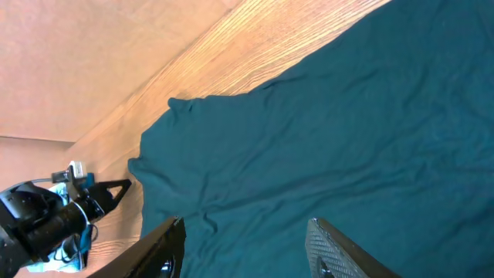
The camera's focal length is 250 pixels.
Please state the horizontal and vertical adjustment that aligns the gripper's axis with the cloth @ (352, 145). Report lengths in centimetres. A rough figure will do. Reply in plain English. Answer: Aligning the claw with the cloth @ (352, 145) in gripper coordinates takes 13 centimetres to the right and 6 centimetres down.
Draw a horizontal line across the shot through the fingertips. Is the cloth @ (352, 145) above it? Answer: Yes.
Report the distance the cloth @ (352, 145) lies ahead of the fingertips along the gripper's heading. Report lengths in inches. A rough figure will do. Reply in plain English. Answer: For the fingertips to be even with the cloth @ (352, 145), the arm must advance 8 inches.
